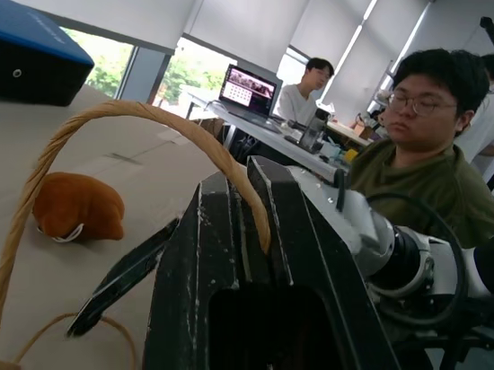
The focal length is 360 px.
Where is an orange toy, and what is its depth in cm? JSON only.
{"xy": [76, 206], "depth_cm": 31.5}
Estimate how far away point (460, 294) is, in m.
0.291
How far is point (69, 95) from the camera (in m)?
0.638
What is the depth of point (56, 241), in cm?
32.5
